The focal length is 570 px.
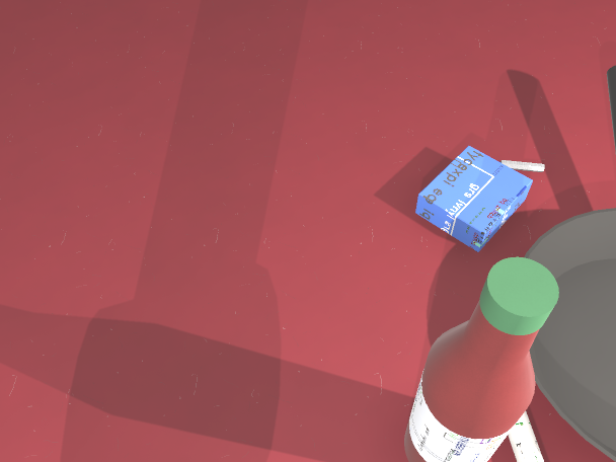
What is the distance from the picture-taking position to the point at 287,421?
1.457ft

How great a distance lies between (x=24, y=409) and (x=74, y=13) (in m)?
0.566

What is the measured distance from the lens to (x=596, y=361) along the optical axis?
457mm

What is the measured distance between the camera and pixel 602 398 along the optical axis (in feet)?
1.439

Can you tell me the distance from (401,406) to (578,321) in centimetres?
17.0

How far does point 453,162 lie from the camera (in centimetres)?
55.9

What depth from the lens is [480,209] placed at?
523 millimetres

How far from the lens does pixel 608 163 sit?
0.589m

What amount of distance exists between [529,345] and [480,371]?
2.9 cm

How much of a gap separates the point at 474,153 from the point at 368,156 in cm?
11.1

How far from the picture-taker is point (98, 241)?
55.8 centimetres

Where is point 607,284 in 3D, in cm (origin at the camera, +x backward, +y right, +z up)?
(-49.9, 26.6, -4.7)

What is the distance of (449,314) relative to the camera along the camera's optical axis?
1.617 feet

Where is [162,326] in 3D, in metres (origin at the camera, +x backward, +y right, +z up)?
(-0.499, -0.126, -0.083)

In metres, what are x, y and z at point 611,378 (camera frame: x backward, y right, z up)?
(-0.448, 0.242, -0.117)

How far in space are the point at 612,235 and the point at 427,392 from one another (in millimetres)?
289

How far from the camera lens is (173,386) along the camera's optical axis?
1.529ft
